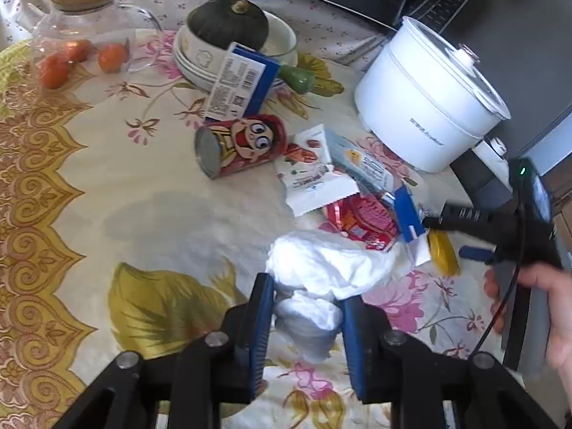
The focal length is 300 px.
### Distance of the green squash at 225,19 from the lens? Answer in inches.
About 11.0 inches

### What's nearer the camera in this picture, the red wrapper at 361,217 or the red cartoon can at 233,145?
The red cartoon can

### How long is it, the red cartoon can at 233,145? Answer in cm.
About 9.4 centimetres

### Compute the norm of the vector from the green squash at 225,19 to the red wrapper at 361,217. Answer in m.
About 0.271 metres

